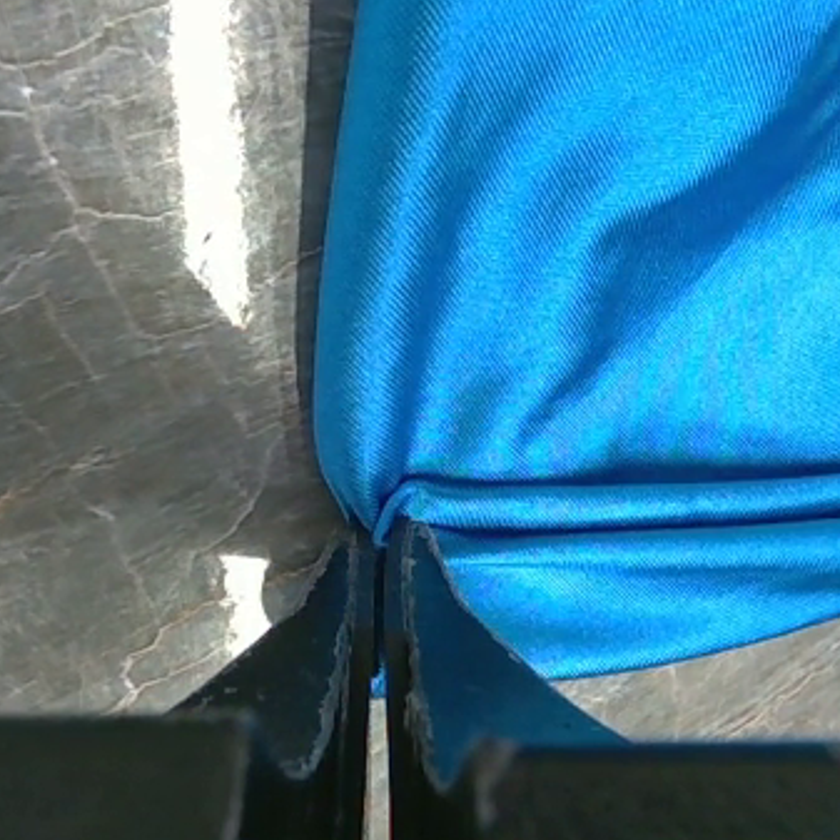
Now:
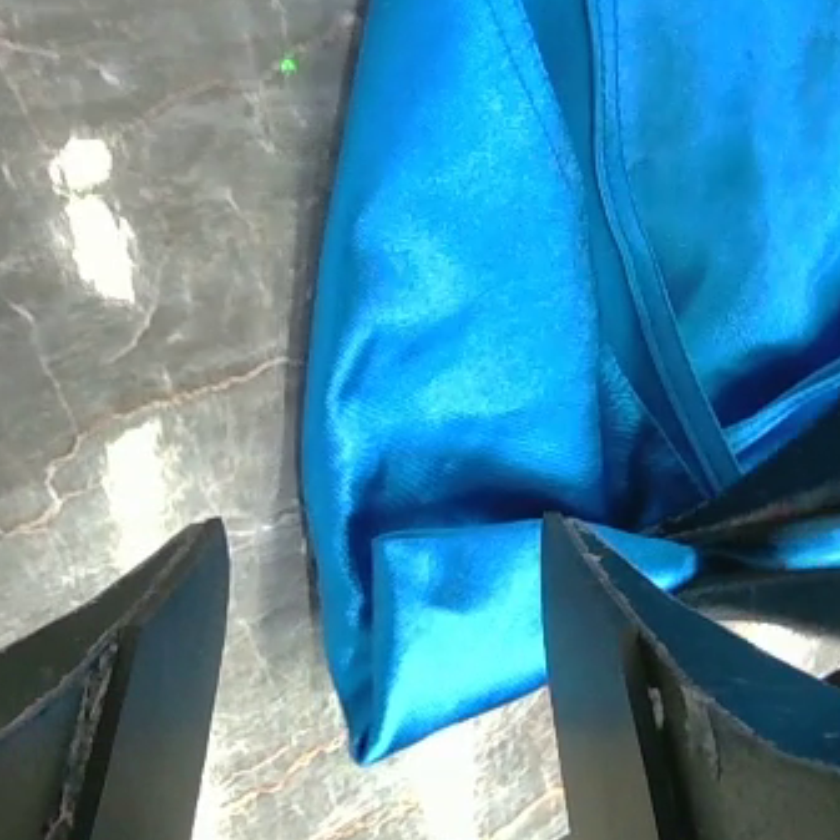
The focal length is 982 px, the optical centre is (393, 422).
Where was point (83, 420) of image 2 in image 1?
[168, 611]
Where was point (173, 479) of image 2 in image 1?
hidden
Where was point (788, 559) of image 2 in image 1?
out of view
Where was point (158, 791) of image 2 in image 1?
on the gripper
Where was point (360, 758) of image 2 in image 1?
out of view
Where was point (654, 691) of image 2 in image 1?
on the gripper
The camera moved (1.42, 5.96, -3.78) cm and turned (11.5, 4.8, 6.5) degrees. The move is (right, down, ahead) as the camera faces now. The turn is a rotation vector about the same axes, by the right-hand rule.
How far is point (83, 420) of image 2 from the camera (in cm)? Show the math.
Match in image 1: (168, 611)
Lens distortion: small
Corrected for the turn = (168, 611) rotated by (-11.5, -4.8, -6.5) degrees = (98, 866)
Parallax in y = 866 - 420 = 446 px
Pixels from centre = 866 - 422 = 444 px
Depth = (focal length * move down - pixels from centre * move ahead) / parallax = (982 * 5.96 - 444 * (-3.78)) / 446 = (5852.72 - (-1678.32)) / 446 = 7531.04 / 446 = 16.9 cm
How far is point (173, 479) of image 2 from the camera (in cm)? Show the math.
Match in image 1: hidden, so can't triangulate
Estimated depth: about 18.1 cm
